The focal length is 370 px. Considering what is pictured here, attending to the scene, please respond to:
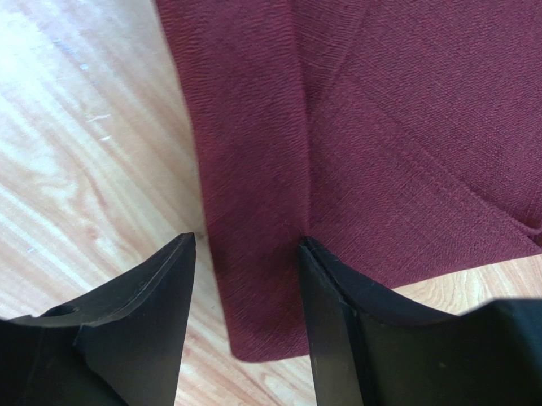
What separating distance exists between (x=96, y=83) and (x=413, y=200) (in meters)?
0.140

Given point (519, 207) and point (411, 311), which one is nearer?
point (411, 311)

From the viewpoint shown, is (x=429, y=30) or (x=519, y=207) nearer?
(x=429, y=30)

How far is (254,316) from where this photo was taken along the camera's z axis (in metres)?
0.161

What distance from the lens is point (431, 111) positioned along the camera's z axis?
16.3 centimetres

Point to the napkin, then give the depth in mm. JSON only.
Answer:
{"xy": [400, 127], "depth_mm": 159}

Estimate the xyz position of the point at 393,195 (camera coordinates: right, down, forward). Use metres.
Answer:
(0.055, -0.003, 0.166)

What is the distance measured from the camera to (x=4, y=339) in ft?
0.126

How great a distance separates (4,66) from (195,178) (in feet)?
0.246

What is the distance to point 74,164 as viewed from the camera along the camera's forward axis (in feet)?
0.431

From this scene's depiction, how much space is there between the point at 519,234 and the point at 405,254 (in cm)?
6.1

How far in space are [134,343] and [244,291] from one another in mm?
87

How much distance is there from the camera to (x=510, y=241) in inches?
7.31

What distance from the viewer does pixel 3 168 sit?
0.410 feet

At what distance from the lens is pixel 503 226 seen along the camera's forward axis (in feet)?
0.598

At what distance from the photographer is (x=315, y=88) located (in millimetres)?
143

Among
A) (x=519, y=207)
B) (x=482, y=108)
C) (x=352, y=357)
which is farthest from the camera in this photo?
(x=519, y=207)

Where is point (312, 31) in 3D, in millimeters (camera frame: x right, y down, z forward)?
(15, -64, 136)
